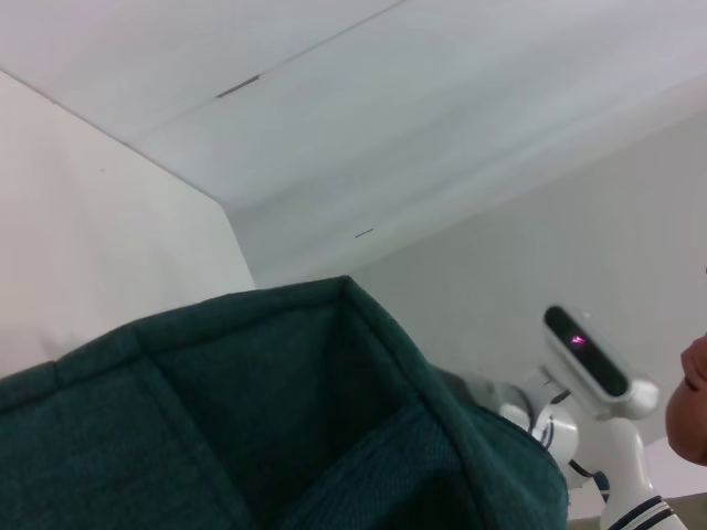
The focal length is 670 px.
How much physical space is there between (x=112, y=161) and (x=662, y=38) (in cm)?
77.1

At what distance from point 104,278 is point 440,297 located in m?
1.184

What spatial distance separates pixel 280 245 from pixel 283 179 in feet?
0.976

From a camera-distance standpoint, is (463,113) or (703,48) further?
(703,48)

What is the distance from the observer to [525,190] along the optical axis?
157.4cm

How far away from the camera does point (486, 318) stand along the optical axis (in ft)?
5.255

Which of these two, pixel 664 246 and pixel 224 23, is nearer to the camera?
pixel 224 23

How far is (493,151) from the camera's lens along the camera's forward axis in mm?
1147

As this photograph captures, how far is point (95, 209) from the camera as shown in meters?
0.537

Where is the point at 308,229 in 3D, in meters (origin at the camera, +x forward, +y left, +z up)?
(1.151, 0.065, 0.067)

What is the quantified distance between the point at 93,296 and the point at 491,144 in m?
0.779

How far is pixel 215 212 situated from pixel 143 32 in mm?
356

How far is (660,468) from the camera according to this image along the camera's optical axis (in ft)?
5.260

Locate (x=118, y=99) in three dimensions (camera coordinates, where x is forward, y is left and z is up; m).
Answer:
(0.573, 0.192, 0.142)

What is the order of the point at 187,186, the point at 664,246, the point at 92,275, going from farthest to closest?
the point at 664,246 > the point at 187,186 > the point at 92,275

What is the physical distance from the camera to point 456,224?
5.278ft

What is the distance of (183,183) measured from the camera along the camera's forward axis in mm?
773

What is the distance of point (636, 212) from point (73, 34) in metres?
1.389

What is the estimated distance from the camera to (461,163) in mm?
1144

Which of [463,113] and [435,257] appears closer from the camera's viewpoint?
[463,113]

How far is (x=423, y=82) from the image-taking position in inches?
30.44

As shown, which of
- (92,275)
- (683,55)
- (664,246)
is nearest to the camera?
(92,275)

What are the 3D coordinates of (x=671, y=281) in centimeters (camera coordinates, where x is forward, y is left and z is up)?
(155.4, -74.2, -3.0)
